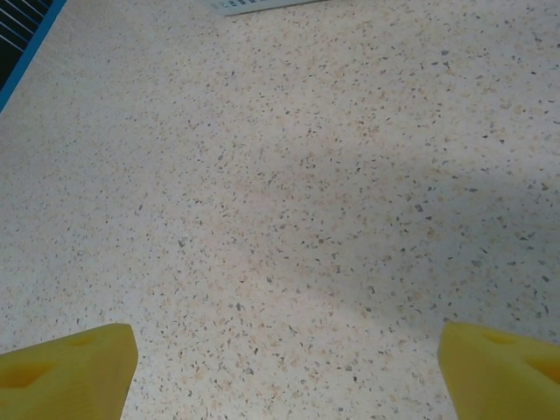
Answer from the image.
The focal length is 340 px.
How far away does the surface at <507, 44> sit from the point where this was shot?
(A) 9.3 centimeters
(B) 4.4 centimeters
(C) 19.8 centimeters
(C) 19.8 centimeters
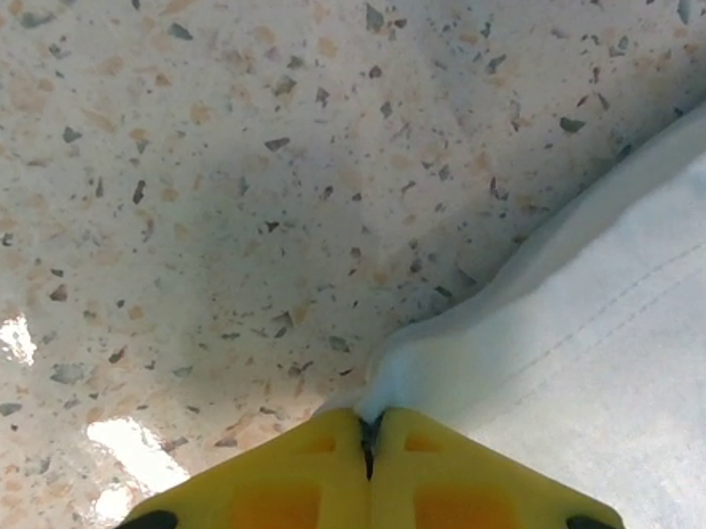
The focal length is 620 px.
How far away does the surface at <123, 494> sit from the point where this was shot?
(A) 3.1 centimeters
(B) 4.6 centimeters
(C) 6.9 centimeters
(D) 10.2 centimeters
(D) 10.2 centimeters
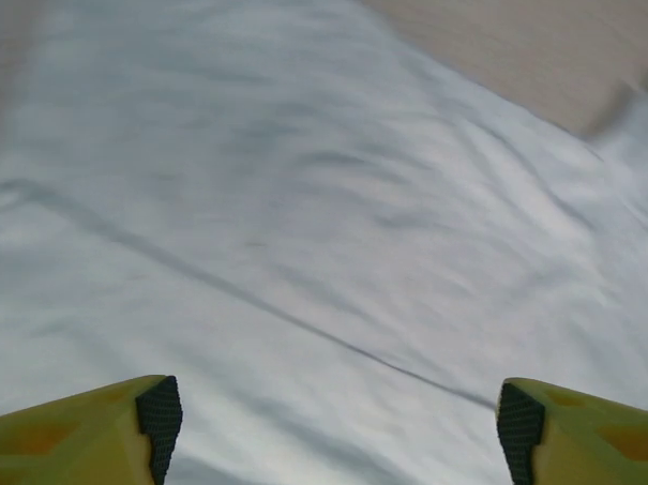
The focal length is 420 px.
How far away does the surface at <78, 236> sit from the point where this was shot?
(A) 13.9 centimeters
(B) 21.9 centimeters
(B) 21.9 centimeters
